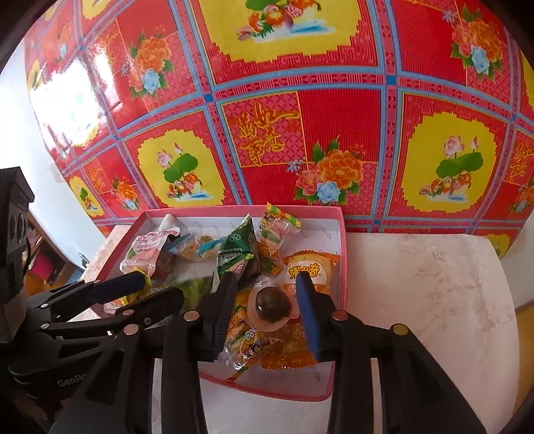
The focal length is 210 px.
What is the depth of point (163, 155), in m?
0.200
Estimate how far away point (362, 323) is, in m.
0.069
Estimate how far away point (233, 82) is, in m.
0.133
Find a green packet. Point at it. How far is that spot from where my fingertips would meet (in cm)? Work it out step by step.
Where the fingertips would meet: at (269, 280), depth ≈ 12.9 cm
Green packet: at (238, 256), depth ≈ 17.4 cm
Ahead = object depth − fingertip depth = 17.4 − 12.9 = 4.5 cm
Right of the fingertips ≈ -2.7 cm
Down from the fingertips ≈ -0.8 cm
Straight-line distance = √(ahead² + right² + down²) = √(4.5² + (-2.7)² + (-0.8)²) = 5.3 cm
